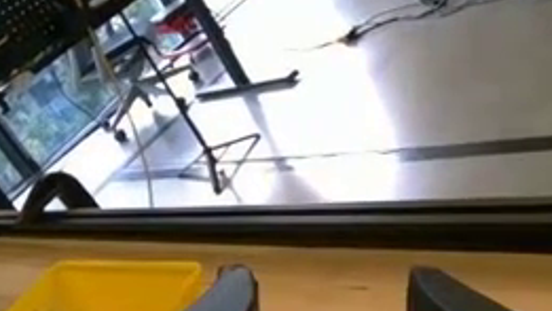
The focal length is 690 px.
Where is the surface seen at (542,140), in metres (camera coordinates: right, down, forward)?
(0.776, -0.042, 1.992)

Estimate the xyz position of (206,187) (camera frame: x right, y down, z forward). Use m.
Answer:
(-0.288, 0.133, 2.845)

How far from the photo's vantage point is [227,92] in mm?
3771

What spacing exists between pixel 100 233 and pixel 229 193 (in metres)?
2.11

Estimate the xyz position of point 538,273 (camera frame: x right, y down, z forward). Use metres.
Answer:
(0.123, 0.055, 0.318)

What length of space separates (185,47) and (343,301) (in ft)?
12.30

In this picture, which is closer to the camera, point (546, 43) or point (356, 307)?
point (356, 307)

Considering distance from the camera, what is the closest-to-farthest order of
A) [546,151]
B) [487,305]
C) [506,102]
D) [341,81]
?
[487,305] < [546,151] < [506,102] < [341,81]

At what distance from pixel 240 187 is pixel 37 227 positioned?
6.662ft

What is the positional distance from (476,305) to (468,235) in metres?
0.27

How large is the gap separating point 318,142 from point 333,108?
272 mm

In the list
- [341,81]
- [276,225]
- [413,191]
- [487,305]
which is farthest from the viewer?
[341,81]

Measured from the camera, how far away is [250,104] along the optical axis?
3472mm

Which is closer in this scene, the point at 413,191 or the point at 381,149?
the point at 413,191

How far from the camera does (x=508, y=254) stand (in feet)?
1.10

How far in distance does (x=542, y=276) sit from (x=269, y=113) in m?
2.93

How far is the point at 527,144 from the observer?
2017mm

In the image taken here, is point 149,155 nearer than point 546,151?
No

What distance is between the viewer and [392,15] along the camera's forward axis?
3504mm

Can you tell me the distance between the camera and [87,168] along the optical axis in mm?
3762

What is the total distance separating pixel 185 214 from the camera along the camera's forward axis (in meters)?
0.53

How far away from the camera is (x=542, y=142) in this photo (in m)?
1.98

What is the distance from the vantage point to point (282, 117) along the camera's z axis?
313.4 cm
